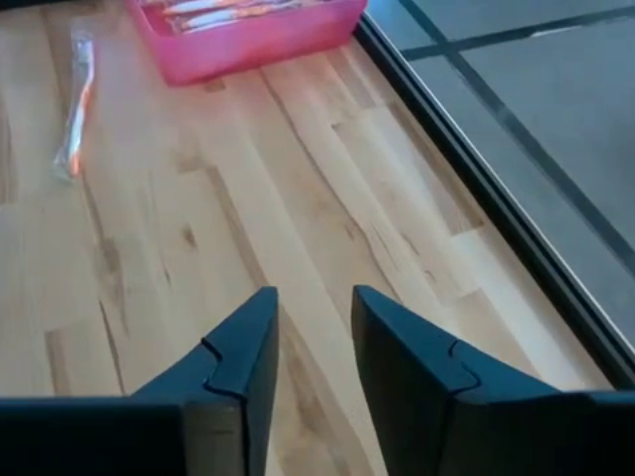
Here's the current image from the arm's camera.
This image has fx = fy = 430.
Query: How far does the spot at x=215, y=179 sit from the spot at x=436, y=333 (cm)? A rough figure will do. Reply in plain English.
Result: A string stretched from the spot at x=436, y=333 to the spot at x=215, y=179 would measure 35 centimeters.
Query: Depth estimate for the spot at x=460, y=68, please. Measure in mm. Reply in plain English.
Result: Relative to the camera, the spot at x=460, y=68 sits at a depth of 1894 millimeters.
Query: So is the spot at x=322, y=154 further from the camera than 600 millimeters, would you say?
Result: No.
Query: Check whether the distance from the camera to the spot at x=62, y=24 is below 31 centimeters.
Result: No.
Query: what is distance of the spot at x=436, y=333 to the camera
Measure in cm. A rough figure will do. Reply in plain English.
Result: From the viewpoint of this photo, the spot at x=436, y=333 is 8 centimeters away.
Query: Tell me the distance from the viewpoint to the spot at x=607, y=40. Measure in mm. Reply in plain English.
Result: The distance between the lens and the spot at x=607, y=40 is 2155 millimeters.
